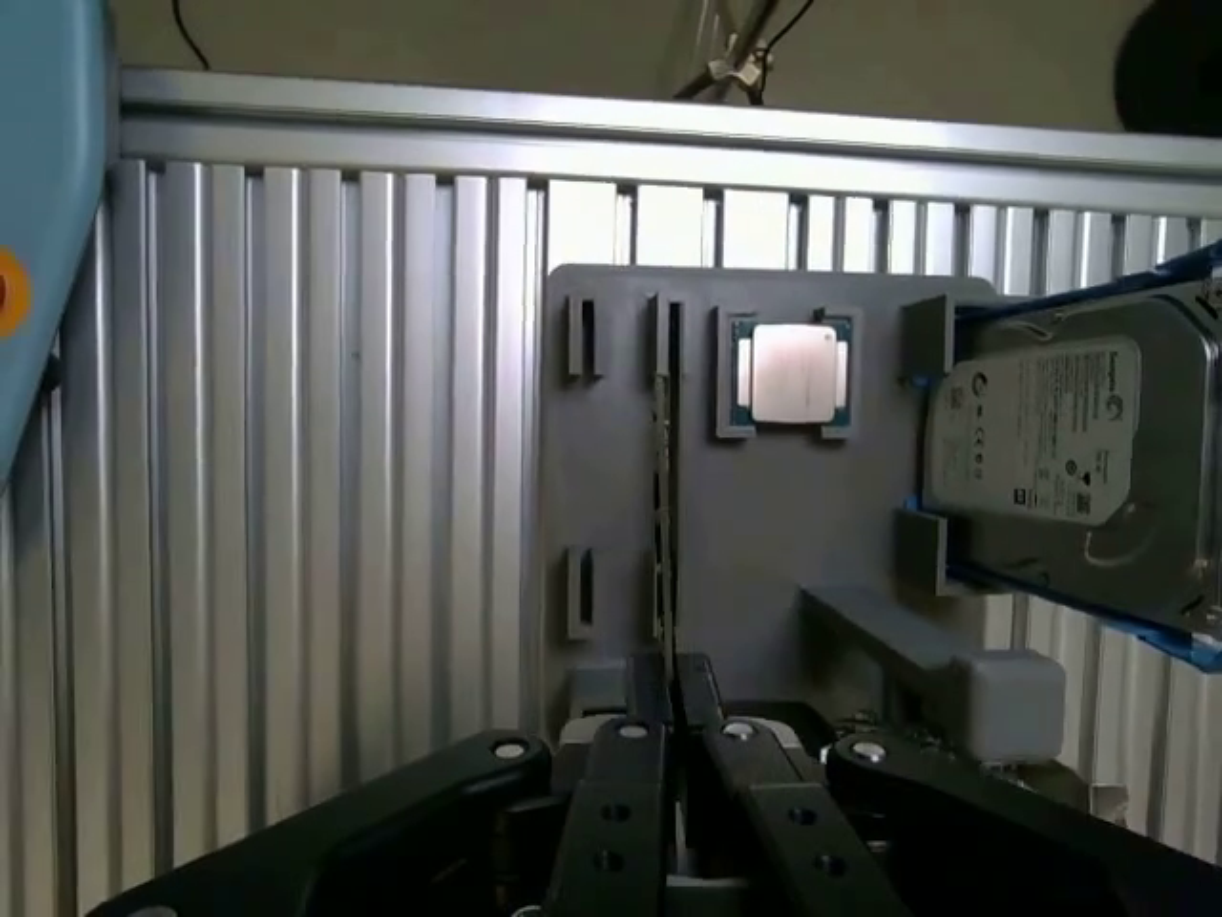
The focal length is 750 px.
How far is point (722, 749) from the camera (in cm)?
10.5
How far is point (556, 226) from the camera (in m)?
0.328
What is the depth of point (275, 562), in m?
0.323
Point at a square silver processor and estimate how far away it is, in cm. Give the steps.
Location: (791, 383)
Edge pixels: (739, 374), (841, 374)
Size in pixels = 841 - 739 = 102 px
Actual size ≈ 4.4 cm
Depth = focal length × actual size / size in pixels = 750 × 4.4 / 102 = 32.4 cm
